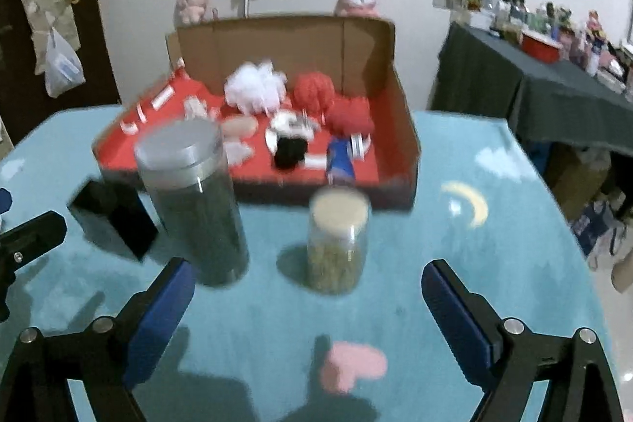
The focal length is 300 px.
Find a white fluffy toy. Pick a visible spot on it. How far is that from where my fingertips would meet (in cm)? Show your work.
Where the fingertips would meet: at (308, 261), depth ≈ 12.9 cm
White fluffy toy: at (253, 89), depth ≈ 40.8 cm
Ahead = object depth - fingertip depth = 40.8 - 12.9 = 27.9 cm
Right of the fingertips ≈ -7.6 cm
Down from the fingertips ≈ -16.3 cm
Distance = √(ahead² + right² + down²) = √(27.9² + (-7.6)² + (-16.3)²) = 33.2 cm
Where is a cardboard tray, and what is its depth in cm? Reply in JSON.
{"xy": [353, 49], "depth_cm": 43.0}
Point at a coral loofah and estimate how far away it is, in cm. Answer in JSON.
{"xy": [312, 96], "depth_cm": 41.5}
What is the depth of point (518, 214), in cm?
27.3
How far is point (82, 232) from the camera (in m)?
0.266
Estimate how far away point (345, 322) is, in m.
0.203
